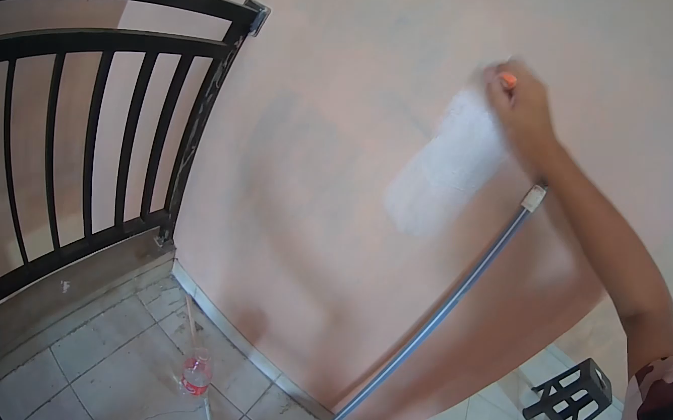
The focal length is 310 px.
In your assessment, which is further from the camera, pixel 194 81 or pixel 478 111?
pixel 194 81

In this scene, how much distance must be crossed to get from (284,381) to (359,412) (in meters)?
0.255

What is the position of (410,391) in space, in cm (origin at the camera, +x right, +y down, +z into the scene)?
(16.4, 44.8, 65.7)

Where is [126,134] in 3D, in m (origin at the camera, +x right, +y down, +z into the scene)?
(-0.491, -0.173, 0.578)

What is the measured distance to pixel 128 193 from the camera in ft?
2.183

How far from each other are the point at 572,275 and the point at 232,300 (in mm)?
866

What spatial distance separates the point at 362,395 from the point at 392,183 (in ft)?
1.443

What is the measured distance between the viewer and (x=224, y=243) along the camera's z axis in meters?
0.822

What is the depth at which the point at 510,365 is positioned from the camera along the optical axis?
0.533 meters

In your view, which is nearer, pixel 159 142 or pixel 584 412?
pixel 159 142

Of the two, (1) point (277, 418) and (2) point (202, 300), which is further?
(2) point (202, 300)

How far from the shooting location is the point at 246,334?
88.2 centimetres

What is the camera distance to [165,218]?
2.887 ft

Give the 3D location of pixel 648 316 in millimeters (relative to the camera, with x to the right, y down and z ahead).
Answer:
(333, 118, 192)

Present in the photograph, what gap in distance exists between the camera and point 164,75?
1.817 feet

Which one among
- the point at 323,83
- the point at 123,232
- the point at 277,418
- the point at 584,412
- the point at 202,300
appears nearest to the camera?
the point at 323,83

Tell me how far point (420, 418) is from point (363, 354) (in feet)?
0.911

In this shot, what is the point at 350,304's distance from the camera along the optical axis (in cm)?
67.4

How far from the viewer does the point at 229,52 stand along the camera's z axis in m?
0.647

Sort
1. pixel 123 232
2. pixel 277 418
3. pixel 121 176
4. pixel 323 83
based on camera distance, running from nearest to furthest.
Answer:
pixel 323 83 < pixel 121 176 < pixel 123 232 < pixel 277 418

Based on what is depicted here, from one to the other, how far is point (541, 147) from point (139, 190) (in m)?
0.896

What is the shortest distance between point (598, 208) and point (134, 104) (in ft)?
2.710

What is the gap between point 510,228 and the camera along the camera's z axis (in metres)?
0.447
